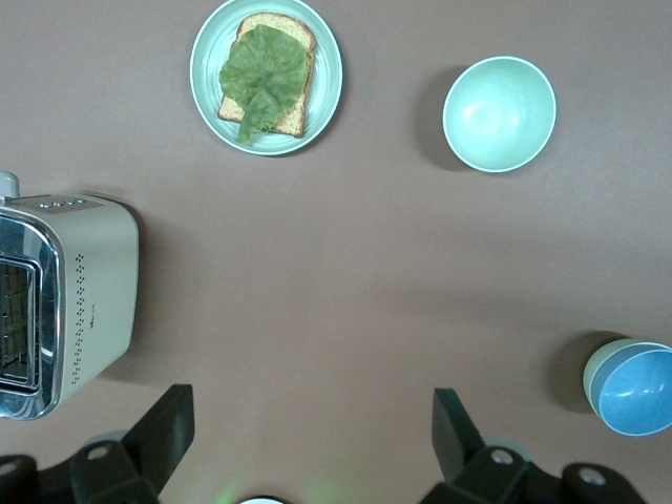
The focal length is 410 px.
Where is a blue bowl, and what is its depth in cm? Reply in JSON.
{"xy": [638, 391], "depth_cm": 59.0}
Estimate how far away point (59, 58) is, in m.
0.556
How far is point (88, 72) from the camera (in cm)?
55.8
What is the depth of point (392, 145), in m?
0.558
